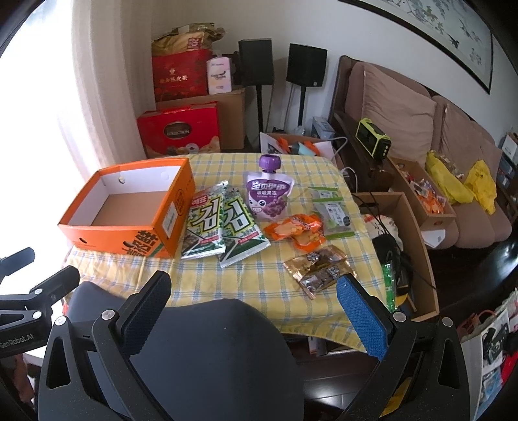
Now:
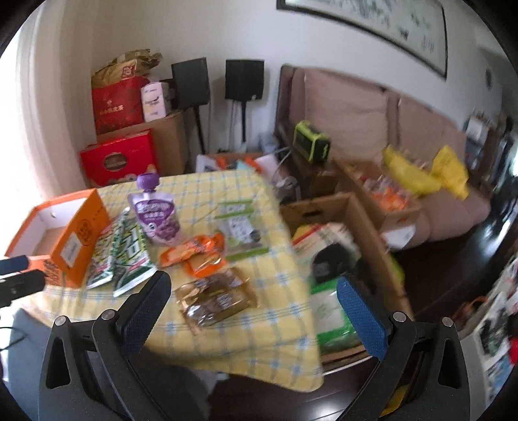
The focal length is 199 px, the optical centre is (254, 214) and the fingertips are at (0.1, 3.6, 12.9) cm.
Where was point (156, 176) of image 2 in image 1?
[278, 160]
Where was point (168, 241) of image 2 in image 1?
[273, 217]
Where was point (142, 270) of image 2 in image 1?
[255, 243]
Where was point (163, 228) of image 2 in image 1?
[272, 205]
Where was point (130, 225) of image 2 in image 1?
[229, 198]
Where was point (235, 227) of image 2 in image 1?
[331, 211]
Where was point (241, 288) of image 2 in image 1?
[342, 263]
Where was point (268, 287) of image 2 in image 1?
[357, 264]
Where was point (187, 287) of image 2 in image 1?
[300, 259]
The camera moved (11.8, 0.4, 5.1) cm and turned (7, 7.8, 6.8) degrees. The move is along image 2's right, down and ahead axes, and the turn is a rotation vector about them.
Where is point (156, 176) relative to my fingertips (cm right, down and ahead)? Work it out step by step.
In image 1: (278, 160)
Lens distortion: too large to triangulate
Depth by eye ≈ 23.2 cm
Right of the camera ≈ -12.7 cm
Down from the camera ≈ -4.9 cm
From the fingertips = (right, down, depth) − fingertips = (-12.7, -4.9, 23.2) − (0.1, 3.6, 12.9) = (-12.8, -8.5, 10.3) cm
If I closed now, would that point be between the fingertips? no
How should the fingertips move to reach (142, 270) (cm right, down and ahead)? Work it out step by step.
In image 1: (255, 243)
Lens distortion: too large to triangulate
Depth by eye ≈ 22.7 cm
Right of the camera ≈ -14.7 cm
Down from the camera ≈ 7.4 cm
From the fingertips = (right, down, depth) − fingertips = (-14.7, 7.4, 22.7) − (0.1, 3.6, 12.9) = (-14.8, 3.8, 9.8) cm
If I closed now, would that point be between the fingertips? no
